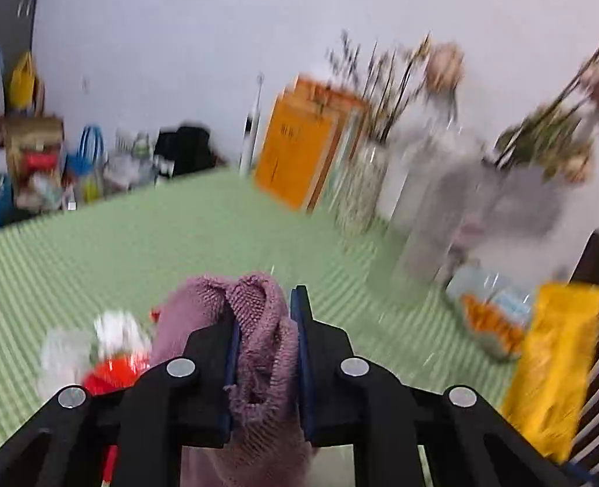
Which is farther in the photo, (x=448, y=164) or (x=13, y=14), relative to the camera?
(x=13, y=14)

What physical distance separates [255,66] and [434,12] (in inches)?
19.23

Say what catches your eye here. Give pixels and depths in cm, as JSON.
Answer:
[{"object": "mauve knitted cloth", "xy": [251, 342], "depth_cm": 9.2}]

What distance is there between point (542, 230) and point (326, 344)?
0.714 meters

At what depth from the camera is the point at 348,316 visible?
0.511 m

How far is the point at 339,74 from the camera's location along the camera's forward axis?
2.091ft

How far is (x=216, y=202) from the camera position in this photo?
0.693m

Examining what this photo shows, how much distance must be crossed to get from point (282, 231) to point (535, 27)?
640mm

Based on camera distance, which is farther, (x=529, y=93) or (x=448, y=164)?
(x=529, y=93)

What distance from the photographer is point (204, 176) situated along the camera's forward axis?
77.7 centimetres

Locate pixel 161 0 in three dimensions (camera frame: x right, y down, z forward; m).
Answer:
(-0.465, -0.841, 0.961)

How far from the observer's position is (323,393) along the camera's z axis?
0.242ft

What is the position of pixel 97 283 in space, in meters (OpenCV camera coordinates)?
(-0.270, 0.060, 0.426)

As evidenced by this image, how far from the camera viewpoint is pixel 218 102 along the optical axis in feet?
3.200

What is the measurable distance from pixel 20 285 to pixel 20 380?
15.8 centimetres

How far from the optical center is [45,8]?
1539 mm

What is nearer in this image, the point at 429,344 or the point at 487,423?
the point at 487,423

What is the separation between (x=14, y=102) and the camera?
1796 millimetres
